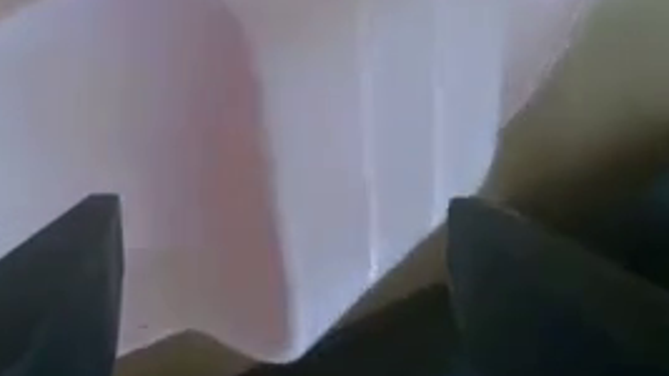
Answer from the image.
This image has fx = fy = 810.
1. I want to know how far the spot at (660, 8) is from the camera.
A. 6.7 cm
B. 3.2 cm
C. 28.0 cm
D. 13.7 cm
C. 28.0 cm
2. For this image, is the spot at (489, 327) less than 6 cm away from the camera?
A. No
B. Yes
A. No
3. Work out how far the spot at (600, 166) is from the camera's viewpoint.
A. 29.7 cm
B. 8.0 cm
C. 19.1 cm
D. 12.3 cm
A. 29.7 cm
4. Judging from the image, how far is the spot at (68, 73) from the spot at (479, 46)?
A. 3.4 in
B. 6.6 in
A. 3.4 in
